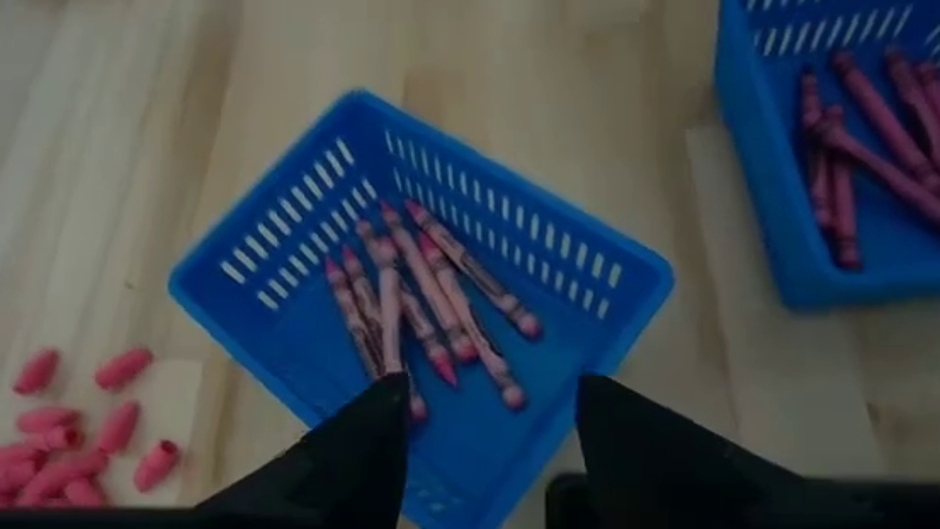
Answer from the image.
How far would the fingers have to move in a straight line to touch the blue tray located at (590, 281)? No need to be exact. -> 11 cm
